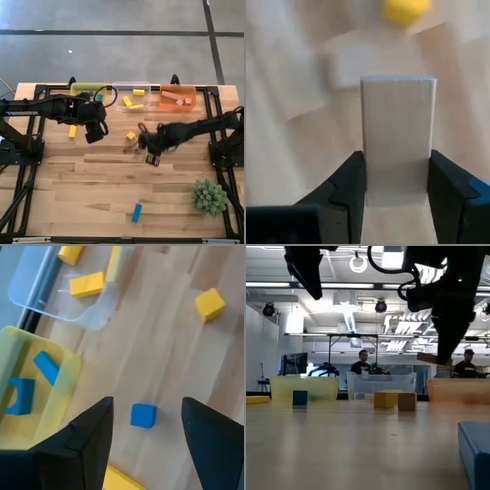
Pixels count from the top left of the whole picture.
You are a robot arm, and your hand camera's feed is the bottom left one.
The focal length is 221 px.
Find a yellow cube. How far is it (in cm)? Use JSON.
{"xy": [210, 304], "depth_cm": 29.4}
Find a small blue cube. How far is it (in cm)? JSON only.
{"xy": [143, 415], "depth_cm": 30.2}
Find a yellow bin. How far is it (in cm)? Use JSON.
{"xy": [15, 392], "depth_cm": 39.2}
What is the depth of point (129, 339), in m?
0.349
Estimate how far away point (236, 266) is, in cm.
31.8
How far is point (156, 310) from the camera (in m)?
0.342
